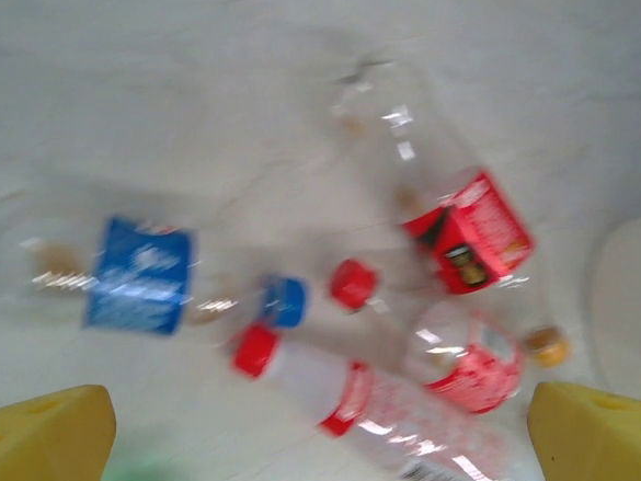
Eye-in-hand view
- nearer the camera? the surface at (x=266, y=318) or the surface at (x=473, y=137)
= surface at (x=266, y=318)
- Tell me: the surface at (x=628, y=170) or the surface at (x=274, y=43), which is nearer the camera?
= surface at (x=274, y=43)
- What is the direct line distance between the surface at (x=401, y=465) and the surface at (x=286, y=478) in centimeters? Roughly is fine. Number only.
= 7
